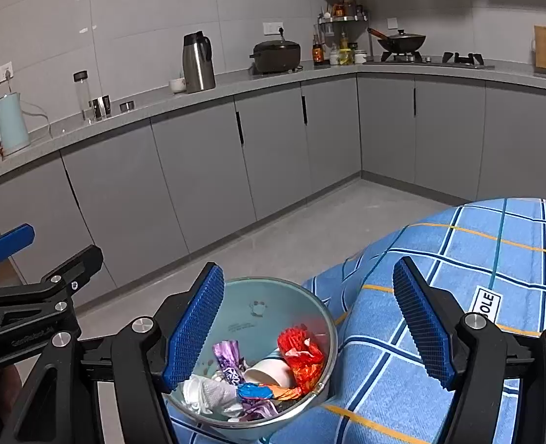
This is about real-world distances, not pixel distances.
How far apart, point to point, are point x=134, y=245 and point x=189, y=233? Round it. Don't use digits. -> twenty-seven centimetres
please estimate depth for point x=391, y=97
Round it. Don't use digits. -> one hundred fifty centimetres
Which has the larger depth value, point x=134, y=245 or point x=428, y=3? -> point x=428, y=3
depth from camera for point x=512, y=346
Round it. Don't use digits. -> seven centimetres
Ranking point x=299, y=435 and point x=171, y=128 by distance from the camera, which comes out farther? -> point x=171, y=128
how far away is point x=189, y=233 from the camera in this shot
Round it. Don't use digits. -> one hundred thirty-seven centimetres
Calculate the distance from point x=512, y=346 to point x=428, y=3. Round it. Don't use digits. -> two hundred twenty-four centimetres
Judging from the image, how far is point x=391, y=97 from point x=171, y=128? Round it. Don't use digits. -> one hundred nineteen centimetres
